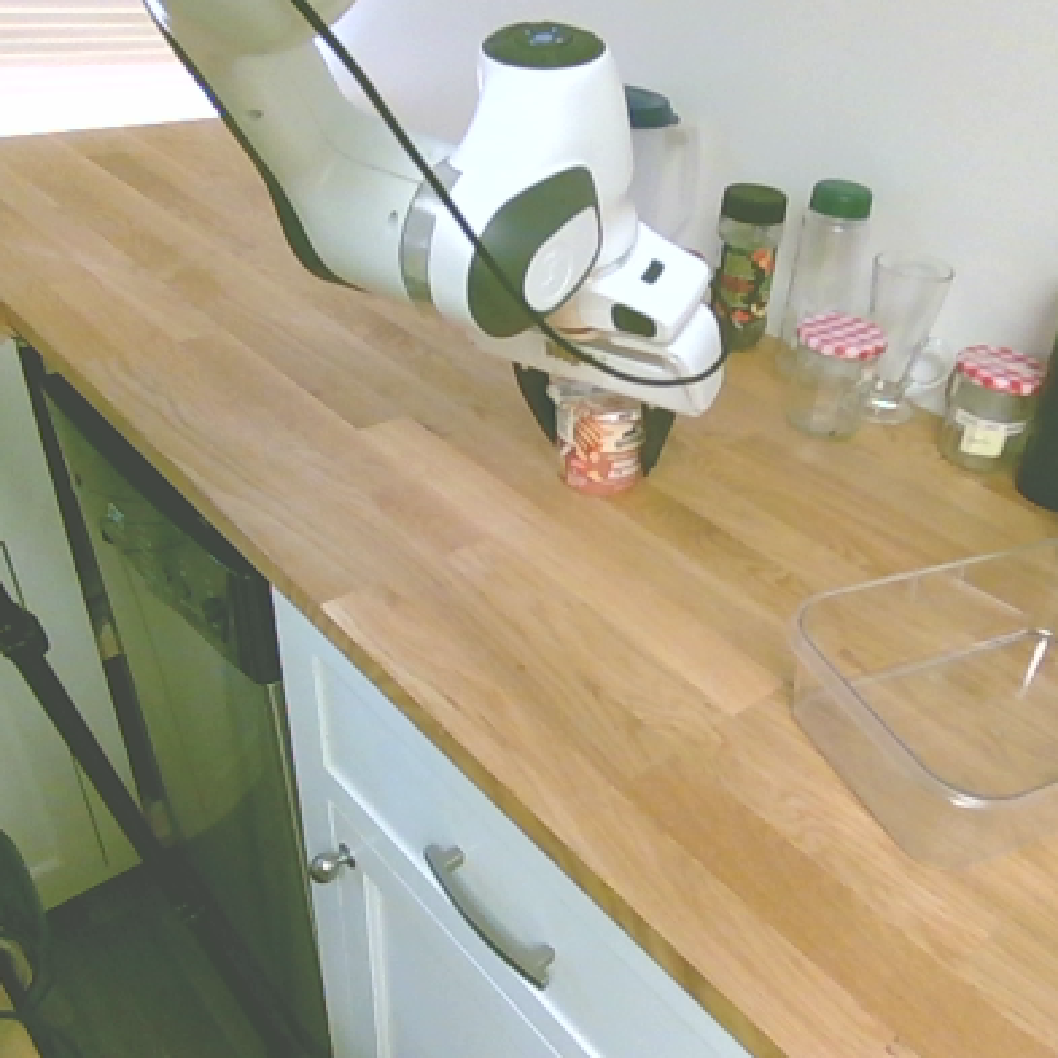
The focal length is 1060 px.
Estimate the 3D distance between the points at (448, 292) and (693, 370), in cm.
19.4
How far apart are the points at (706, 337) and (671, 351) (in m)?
0.030
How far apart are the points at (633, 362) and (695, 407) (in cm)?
5.4
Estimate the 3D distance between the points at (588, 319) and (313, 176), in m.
0.190
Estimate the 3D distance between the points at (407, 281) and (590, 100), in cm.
14.1
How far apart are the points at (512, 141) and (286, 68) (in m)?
0.116
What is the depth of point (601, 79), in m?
0.583
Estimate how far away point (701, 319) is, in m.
0.709
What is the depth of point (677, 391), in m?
0.739
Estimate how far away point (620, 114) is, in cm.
60.9
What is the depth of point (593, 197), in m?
0.591
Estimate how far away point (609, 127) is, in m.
0.603
